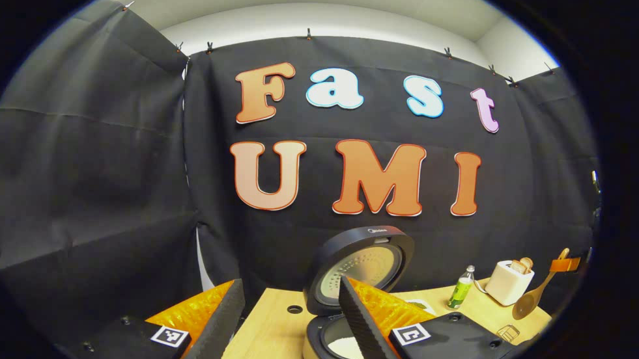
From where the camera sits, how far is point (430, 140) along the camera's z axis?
0.74 m

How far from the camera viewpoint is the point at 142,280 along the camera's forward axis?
446mm

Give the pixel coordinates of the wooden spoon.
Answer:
[534, 296]

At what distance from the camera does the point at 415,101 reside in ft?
2.42

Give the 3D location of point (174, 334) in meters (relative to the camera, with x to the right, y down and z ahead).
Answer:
(-0.058, 0.074, 0.047)

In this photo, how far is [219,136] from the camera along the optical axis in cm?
89.5

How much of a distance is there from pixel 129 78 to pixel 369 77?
0.96 metres

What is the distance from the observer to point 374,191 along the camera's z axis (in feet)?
2.54

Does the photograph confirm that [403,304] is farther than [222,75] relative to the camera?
No

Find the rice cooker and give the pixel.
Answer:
(335,352)

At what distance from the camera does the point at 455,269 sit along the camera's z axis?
2.426 feet

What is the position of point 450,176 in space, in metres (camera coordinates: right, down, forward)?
(0.544, -0.024, 0.740)

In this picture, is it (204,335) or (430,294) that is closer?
(204,335)

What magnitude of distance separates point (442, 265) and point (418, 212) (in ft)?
1.05

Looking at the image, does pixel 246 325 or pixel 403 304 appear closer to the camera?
pixel 403 304

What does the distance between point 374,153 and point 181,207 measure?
860 millimetres

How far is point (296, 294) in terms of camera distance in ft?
2.45

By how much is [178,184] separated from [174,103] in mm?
468

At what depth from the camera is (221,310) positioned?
85 mm

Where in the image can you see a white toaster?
(508, 281)

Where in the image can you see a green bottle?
(461, 291)
